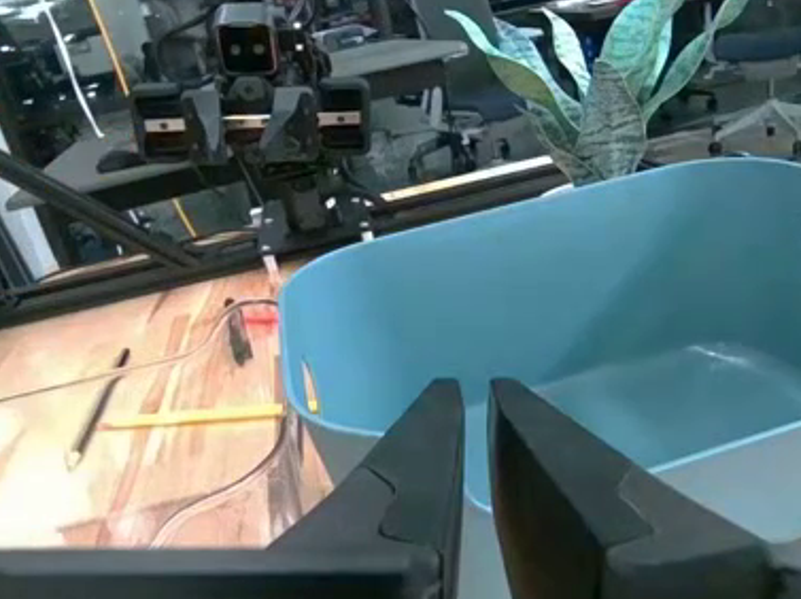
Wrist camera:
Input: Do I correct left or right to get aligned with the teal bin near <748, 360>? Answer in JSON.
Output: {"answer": "right"}
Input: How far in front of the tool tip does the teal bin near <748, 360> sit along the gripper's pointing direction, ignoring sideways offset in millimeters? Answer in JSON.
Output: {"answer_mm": 271}
